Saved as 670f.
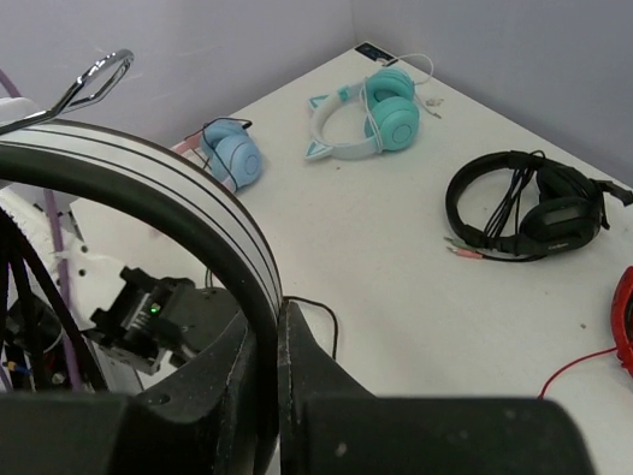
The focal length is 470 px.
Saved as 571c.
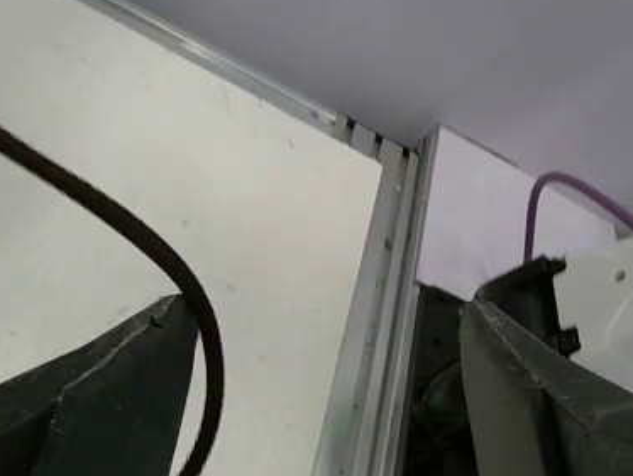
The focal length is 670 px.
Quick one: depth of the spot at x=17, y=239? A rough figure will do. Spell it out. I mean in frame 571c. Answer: thirty-nine centimetres
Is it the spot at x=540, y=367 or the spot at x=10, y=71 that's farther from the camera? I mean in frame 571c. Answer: the spot at x=10, y=71
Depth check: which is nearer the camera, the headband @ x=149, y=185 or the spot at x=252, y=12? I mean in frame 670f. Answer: the headband @ x=149, y=185
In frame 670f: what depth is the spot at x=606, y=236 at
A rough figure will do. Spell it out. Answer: sixty-three centimetres
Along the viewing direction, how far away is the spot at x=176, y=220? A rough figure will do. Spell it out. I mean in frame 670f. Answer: ten centimetres
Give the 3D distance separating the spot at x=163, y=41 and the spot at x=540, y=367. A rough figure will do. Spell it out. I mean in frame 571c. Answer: fifty-two centimetres
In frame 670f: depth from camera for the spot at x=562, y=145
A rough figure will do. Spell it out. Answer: seventy-five centimetres
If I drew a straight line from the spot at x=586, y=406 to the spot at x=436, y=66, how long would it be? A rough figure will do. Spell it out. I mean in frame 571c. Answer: fifty-four centimetres
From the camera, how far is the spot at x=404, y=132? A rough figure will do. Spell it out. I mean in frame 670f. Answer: seventy-six centimetres
